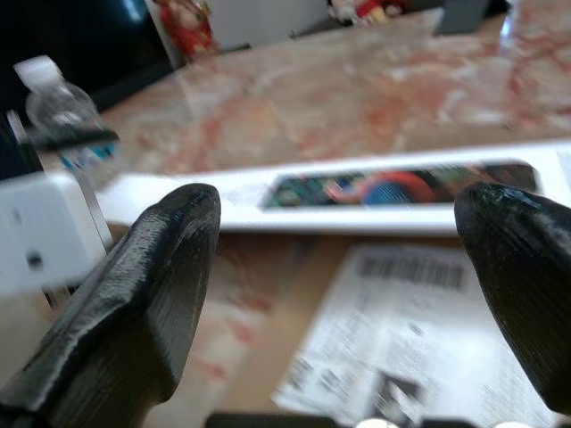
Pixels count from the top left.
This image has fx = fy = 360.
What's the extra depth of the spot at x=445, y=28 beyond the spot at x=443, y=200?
Around 38.9 cm deeper.
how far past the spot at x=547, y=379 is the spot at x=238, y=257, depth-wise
Around 17.6 cm deeper.
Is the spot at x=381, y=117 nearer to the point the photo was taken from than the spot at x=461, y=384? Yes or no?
no
